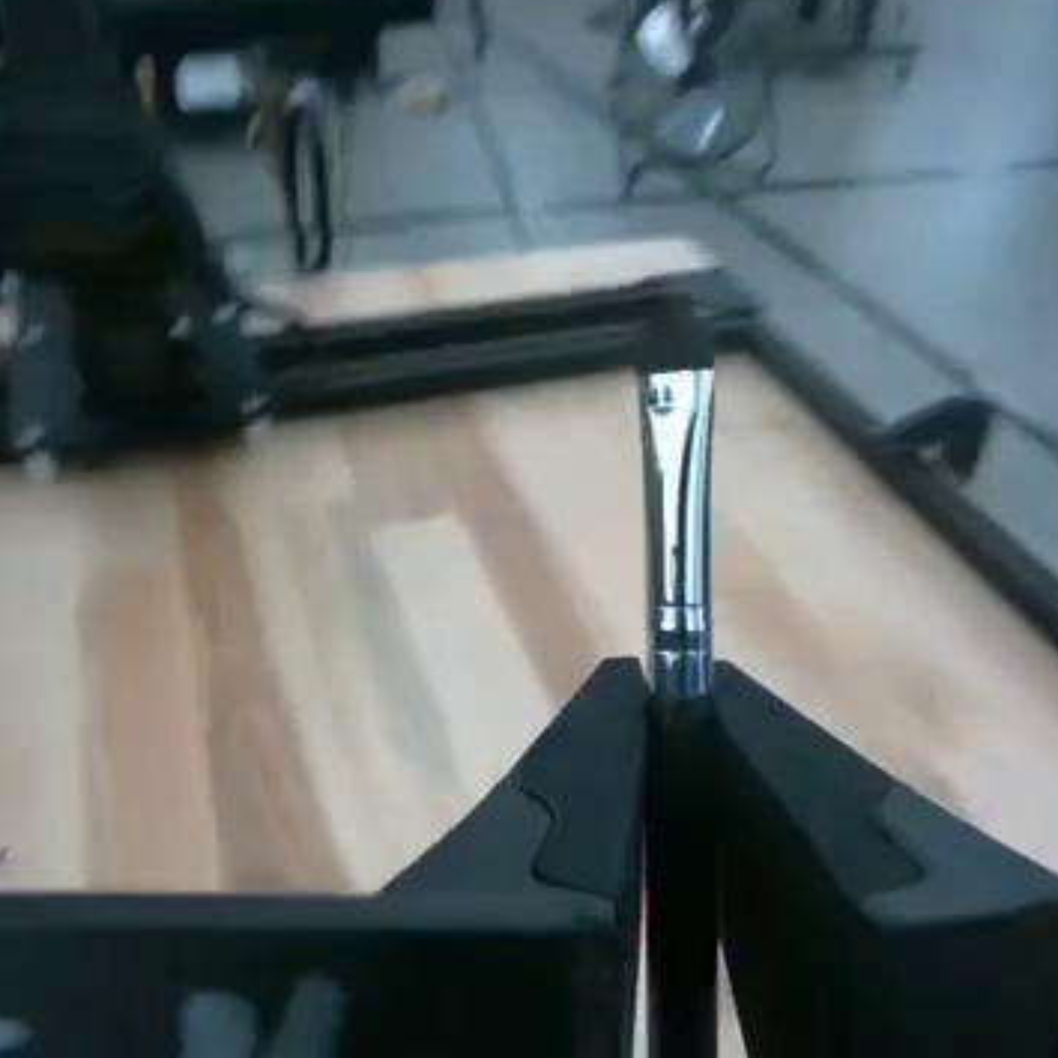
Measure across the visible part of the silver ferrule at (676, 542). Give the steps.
True size ≈ 3.2 cm
Endpoints: (676, 372), (676, 697)
Size in the image = 697 − 372 = 325 px
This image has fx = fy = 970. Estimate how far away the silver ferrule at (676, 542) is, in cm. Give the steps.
Depth = focal length × true size ÷ size in the image = 970 × 3.2 ÷ 325 = 9.6 cm
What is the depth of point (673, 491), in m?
0.10
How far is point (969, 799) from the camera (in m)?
0.37
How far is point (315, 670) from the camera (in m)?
0.40
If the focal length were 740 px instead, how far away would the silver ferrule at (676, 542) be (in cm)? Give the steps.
Depth = focal length × true size ÷ size in the image = 740 × 3.2 ÷ 325 = 7.3 cm
